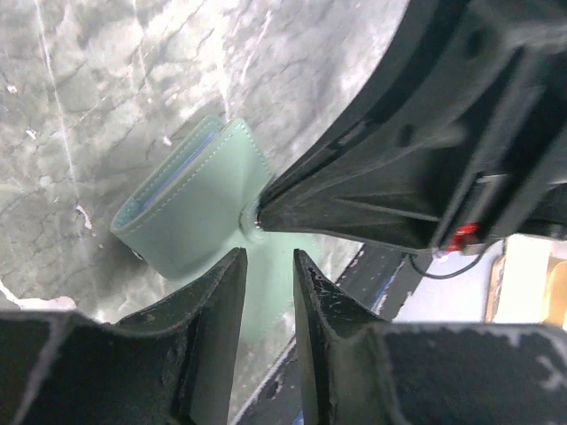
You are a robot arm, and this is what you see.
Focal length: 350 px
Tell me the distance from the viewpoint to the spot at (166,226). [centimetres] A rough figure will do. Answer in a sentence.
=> From the lens, the spot at (166,226) is about 14 cm away.
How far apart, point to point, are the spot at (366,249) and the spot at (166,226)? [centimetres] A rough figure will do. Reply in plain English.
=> Straight-line distance, the spot at (366,249) to the spot at (166,226): 21 cm.
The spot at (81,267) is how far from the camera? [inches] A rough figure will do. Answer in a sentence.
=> The spot at (81,267) is at a depth of 6 in.
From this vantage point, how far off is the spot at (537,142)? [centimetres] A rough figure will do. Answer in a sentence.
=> In this image, the depth of the spot at (537,142) is roughly 11 cm.
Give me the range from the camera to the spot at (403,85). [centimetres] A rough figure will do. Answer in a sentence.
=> Looking through the camera, the spot at (403,85) is about 13 cm away.
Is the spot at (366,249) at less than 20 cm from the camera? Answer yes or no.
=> No
